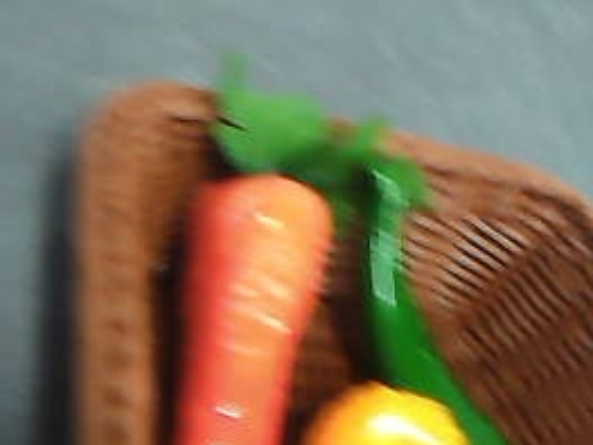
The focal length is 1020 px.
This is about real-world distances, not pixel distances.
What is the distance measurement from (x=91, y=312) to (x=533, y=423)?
0.17m

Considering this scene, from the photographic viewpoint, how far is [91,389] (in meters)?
0.24

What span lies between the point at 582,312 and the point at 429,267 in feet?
0.19

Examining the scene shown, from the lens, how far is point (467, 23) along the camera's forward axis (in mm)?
555

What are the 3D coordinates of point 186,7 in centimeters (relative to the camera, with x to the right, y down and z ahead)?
(-4.9, -9.6, 45.9)

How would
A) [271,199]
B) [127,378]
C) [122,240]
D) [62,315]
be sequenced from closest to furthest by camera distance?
[127,378]
[122,240]
[271,199]
[62,315]

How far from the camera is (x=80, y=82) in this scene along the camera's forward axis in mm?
400

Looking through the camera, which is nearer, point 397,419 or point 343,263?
point 397,419

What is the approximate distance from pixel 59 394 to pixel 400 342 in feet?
0.35

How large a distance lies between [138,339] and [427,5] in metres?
0.35

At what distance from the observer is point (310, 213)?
0.981 feet

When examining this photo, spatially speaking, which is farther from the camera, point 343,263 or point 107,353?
point 343,263

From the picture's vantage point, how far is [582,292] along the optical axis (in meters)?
0.36

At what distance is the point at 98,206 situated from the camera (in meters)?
0.28

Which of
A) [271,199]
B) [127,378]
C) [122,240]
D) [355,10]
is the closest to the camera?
[127,378]

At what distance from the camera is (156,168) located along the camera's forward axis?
31.4cm

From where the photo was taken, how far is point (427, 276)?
0.38 metres

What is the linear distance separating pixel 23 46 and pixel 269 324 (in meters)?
0.18

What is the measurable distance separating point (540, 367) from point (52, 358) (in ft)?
0.55

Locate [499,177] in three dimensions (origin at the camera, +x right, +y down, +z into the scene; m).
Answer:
(0.072, -0.016, 0.364)

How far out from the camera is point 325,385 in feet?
1.12

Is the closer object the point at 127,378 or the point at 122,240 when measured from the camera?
the point at 127,378

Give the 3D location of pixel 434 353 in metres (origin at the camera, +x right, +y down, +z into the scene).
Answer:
(0.044, 0.042, 0.330)
